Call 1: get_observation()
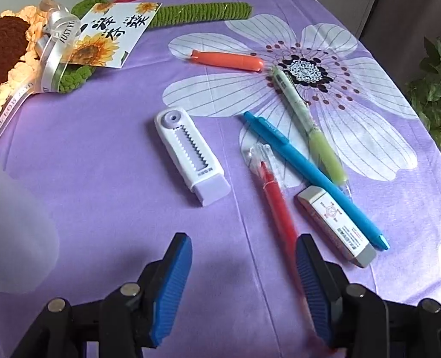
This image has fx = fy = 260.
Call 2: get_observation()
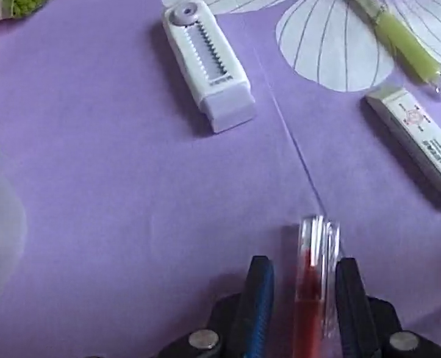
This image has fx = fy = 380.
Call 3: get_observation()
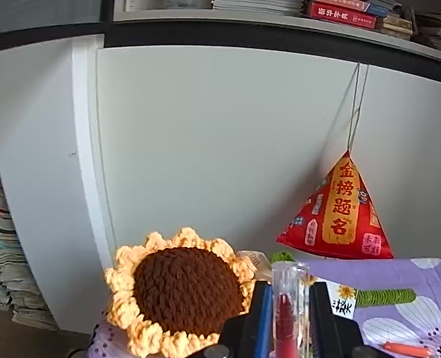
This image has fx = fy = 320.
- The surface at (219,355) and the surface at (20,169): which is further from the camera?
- the surface at (20,169)
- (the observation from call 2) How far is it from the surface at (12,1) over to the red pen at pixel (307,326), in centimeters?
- 23.8 cm
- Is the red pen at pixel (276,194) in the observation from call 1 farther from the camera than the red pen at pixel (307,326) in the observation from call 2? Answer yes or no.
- yes
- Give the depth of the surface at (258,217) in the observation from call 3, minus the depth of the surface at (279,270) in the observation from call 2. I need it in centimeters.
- 57.0 cm
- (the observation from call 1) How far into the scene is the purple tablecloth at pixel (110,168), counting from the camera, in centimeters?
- 17.7 cm
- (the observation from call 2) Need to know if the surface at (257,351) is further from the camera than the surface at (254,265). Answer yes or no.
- no
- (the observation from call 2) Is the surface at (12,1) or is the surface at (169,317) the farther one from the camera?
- the surface at (12,1)
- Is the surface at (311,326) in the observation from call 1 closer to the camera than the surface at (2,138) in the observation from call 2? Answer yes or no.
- yes
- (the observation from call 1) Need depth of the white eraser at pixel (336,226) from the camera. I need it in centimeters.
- 14.8 cm
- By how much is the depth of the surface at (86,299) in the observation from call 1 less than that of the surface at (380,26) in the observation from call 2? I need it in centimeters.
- 3.5 cm
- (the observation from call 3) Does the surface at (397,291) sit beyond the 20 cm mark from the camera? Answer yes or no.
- yes
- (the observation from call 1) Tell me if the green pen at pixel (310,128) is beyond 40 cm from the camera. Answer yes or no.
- no
